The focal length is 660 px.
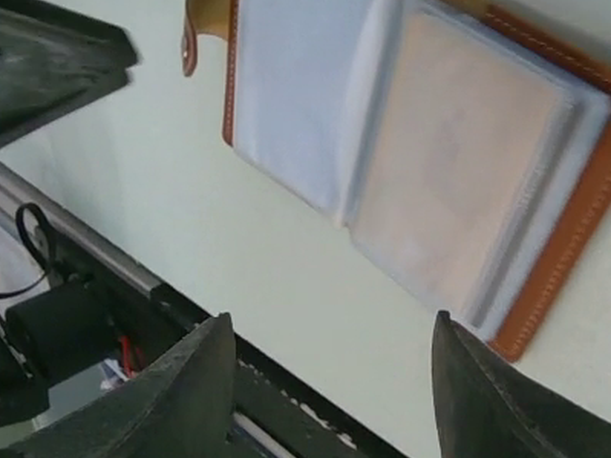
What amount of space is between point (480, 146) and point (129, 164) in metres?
0.26

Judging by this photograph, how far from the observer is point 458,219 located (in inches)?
8.26

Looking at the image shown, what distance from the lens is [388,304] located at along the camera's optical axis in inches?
10.56

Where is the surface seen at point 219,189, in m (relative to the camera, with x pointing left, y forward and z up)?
(0.042, 0.332, 0.019)

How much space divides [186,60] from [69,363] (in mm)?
247

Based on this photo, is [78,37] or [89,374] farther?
[89,374]

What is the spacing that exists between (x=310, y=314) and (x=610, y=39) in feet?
0.62

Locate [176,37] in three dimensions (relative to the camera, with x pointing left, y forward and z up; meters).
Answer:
(0.059, 0.310, 0.088)

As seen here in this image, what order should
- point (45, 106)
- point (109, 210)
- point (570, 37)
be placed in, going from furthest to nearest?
point (109, 210), point (45, 106), point (570, 37)

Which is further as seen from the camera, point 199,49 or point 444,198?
point 199,49

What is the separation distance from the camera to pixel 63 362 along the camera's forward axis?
0.45 metres

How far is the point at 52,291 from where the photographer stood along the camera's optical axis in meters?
0.47

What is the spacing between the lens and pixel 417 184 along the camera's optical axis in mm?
218

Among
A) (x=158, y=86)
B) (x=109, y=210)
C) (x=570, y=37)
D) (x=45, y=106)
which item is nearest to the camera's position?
(x=570, y=37)

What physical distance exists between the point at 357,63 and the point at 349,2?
0.02 meters

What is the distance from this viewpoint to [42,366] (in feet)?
1.43

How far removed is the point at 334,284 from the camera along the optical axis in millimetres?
290

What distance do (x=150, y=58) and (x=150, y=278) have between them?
156 mm

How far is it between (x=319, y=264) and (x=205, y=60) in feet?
0.34

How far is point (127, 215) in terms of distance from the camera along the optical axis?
0.42 m

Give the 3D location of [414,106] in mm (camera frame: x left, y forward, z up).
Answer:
(-34, 208, 38)

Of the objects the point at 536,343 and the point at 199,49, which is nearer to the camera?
the point at 536,343

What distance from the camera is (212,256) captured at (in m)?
0.36
